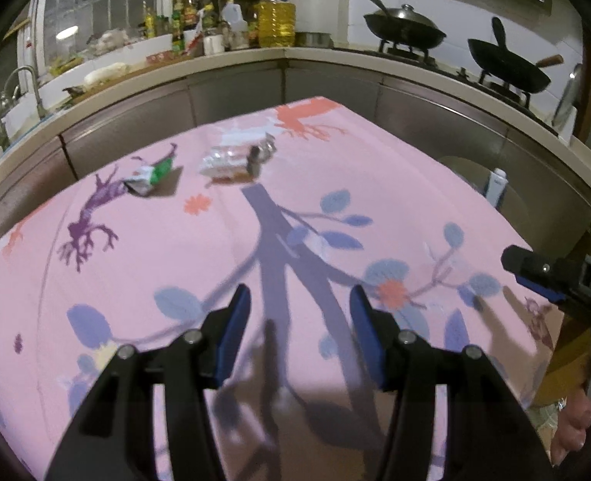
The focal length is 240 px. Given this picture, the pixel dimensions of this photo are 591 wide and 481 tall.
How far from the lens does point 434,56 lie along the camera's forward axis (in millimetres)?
687

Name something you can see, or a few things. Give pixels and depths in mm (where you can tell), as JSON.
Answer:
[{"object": "green wrapper", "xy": [149, 176], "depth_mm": 225}, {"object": "clear packet", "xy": [228, 163]}]

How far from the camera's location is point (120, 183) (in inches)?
10.56

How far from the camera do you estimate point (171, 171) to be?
0.911 feet

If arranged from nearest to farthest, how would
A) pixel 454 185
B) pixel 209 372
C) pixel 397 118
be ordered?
pixel 209 372 → pixel 454 185 → pixel 397 118

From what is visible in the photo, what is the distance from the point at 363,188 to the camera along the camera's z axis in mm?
254

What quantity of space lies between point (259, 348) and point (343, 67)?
2.471 ft

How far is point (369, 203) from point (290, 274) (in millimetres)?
117

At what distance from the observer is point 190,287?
17.1 cm

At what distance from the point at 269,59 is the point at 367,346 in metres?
0.875

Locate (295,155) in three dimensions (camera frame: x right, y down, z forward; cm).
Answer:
(0.0, -11.0, 29.6)

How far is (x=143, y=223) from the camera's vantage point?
8.44 inches

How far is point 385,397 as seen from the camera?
0.407 ft

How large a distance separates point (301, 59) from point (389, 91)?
332 mm

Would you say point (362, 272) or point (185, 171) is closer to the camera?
point (362, 272)

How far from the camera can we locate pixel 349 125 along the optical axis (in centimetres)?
36.7

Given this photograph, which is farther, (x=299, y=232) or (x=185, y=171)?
(x=185, y=171)

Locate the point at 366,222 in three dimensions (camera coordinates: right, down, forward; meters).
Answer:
(0.068, -0.017, 0.220)
